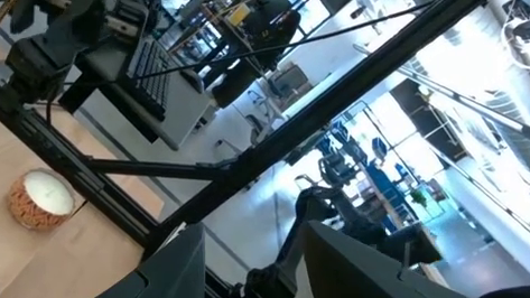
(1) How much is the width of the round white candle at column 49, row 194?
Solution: Approx. 5.7 centimeters
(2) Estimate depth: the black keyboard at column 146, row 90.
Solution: Approx. 93.7 centimeters
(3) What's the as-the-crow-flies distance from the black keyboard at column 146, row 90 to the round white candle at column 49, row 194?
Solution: Approx. 61.4 centimeters
